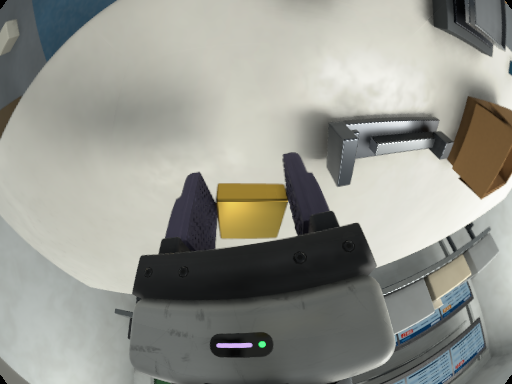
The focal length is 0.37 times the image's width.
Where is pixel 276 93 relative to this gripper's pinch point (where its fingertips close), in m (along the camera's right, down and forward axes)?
(0.030, -0.105, 0.063)

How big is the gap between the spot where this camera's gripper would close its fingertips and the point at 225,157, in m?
0.131

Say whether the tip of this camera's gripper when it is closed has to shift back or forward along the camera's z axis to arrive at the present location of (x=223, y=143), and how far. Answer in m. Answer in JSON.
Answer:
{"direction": "forward", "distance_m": 0.104}

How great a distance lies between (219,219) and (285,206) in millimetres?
49

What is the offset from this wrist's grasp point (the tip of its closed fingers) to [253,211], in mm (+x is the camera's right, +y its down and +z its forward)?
(5, 20, 2)

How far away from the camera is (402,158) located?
0.880 feet

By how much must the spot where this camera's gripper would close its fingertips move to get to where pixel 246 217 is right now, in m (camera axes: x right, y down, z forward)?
(0.000, 0.025, 0.007)

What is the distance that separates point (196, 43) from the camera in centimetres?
14.5

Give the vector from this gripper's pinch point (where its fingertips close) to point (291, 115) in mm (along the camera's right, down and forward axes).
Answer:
(50, -87, 83)

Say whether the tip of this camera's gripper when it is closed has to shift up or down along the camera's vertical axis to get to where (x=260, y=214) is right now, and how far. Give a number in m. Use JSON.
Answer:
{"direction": "down", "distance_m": 0.022}

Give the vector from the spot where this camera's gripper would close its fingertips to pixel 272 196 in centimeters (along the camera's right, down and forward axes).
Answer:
(1.8, 0.9, -0.2)

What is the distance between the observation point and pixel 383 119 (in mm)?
207

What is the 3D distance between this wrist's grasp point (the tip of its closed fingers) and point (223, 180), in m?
0.154

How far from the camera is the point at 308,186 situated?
9.1cm

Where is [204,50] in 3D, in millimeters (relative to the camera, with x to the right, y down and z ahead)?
(-53, -146, 152)

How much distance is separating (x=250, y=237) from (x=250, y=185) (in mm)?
49

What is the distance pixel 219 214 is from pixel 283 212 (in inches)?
1.82

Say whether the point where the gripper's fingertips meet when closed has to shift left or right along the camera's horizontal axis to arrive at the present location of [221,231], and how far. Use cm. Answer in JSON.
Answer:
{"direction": "left", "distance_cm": 2.1}

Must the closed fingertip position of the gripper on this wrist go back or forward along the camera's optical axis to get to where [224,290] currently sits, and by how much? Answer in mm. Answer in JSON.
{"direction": "back", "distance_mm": 74}

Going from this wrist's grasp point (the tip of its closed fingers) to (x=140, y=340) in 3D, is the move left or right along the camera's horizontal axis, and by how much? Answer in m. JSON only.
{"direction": "left", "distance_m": 0.035}
